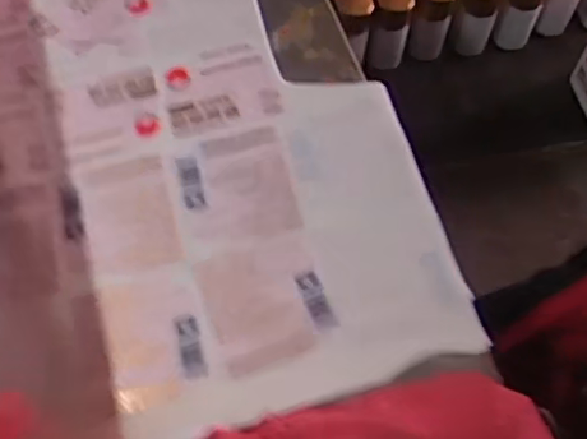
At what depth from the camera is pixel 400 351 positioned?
391mm

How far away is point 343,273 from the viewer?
0.420 metres

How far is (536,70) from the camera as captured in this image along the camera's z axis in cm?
113.3

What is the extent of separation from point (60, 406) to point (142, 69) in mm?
227

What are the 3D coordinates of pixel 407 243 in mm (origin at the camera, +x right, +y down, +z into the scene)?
(68, 14, 426)

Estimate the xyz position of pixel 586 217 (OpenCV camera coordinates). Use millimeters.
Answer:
(451, -3, 1088)

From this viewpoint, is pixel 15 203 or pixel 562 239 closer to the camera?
pixel 15 203

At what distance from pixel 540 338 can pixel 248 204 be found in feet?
0.738

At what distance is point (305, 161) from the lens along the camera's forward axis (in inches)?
17.91

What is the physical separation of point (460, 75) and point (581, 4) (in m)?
0.213

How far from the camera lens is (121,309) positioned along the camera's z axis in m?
0.418

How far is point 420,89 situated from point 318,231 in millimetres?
691

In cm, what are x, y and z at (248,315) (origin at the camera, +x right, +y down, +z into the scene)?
(-2.6, 5.5, 41.1)

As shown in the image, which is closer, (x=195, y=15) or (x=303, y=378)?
(x=303, y=378)

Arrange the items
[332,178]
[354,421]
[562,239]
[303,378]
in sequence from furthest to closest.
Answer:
[562,239] → [332,178] → [303,378] → [354,421]

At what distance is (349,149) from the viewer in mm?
452

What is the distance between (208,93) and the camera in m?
0.478

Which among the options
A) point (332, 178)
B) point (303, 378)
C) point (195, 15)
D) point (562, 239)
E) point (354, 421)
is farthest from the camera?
point (562, 239)

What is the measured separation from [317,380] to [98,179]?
18.9 cm

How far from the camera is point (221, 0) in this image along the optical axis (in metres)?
0.511

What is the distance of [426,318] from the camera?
40.2cm

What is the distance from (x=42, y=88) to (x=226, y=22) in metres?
0.132

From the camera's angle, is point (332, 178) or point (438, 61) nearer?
point (332, 178)
